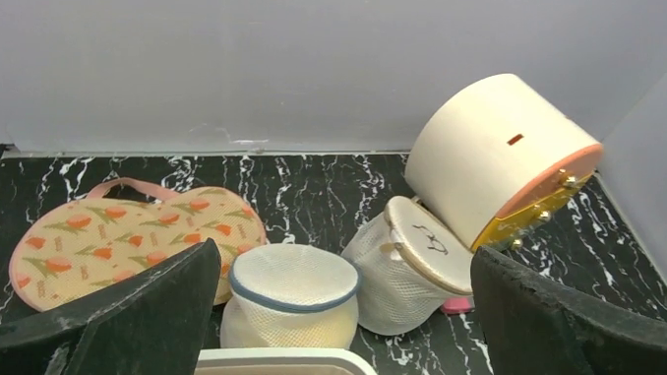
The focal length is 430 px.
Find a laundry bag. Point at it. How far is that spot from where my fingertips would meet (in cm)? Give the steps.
Where the fingertips would meet: at (342, 251), depth: about 14.9 cm
Laundry bag: at (290, 307), depth: about 44.7 cm
Ahead = object depth - fingertip depth = 44.7 - 14.9 = 29.8 cm
Right of the fingertips: about -5.9 cm
Down from the fingertips: about 9.6 cm
Distance = sqrt(ahead^2 + right^2 + down^2) = sqrt(29.8^2 + (-5.9)^2 + 9.6^2) = 31.9 cm
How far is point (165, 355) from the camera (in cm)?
10.8
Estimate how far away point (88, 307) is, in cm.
8.7
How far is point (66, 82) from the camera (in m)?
0.613
